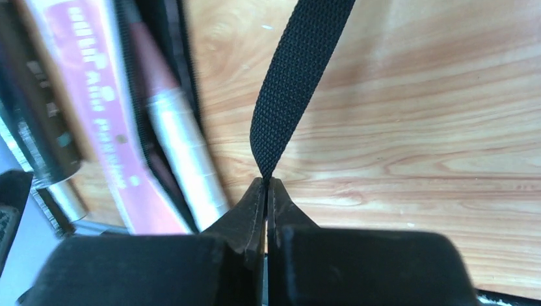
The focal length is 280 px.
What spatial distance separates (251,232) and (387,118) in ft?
0.289

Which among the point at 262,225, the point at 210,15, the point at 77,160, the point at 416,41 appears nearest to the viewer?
the point at 262,225

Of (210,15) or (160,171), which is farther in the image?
(160,171)

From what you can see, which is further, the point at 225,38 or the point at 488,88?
the point at 225,38

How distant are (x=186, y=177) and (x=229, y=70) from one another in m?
0.083

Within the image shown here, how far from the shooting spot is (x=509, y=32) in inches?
3.73

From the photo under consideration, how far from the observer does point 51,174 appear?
29.7 cm

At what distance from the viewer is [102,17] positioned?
0.171 meters

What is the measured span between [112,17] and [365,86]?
154 mm

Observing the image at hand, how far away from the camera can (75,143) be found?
0.324 meters

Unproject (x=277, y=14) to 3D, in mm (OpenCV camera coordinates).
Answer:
(4, -67, 134)

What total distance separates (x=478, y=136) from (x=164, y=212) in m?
0.217

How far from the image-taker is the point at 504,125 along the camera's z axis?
107mm

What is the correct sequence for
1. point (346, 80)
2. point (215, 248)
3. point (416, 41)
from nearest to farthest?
1. point (215, 248)
2. point (416, 41)
3. point (346, 80)

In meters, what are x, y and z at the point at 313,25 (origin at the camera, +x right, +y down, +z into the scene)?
(0.015, -0.046, 0.100)

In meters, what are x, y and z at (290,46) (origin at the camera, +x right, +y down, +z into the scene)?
(0.007, -0.040, 0.104)

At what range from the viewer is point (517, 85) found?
100 millimetres

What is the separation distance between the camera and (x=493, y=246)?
131 millimetres

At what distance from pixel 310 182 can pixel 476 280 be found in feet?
0.325

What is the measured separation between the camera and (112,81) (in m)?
0.191

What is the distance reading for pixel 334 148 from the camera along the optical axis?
0.501 feet

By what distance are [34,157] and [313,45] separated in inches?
12.67
